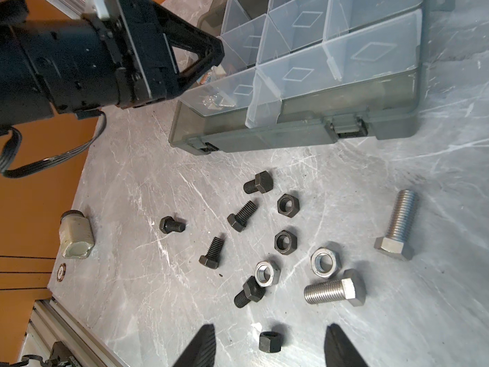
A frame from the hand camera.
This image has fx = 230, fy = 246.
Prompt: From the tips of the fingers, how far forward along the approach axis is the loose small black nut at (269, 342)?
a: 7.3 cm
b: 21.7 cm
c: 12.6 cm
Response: a

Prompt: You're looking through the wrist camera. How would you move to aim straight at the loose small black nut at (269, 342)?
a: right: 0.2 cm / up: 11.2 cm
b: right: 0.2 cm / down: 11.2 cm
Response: b

